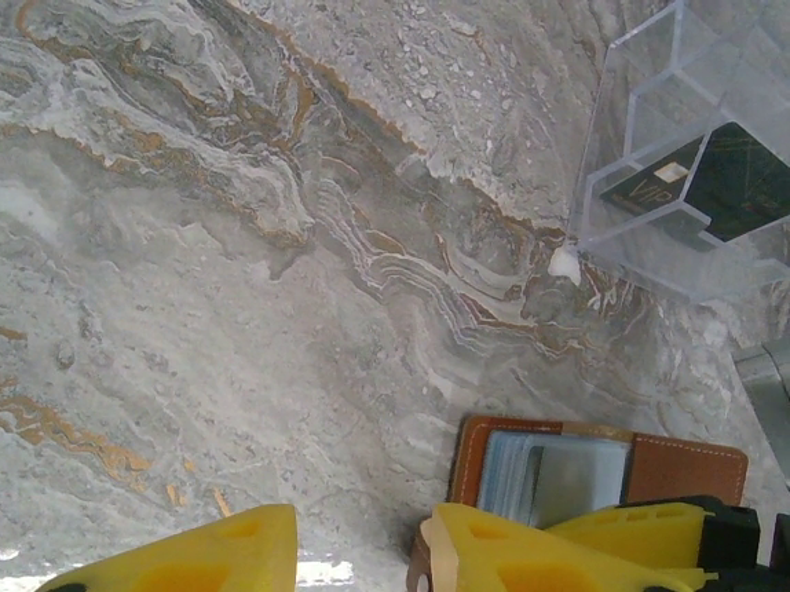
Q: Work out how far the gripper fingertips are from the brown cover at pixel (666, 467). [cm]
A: About 22.7 cm.
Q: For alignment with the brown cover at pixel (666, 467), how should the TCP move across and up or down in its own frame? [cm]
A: 14.8 cm right, 10.1 cm down.
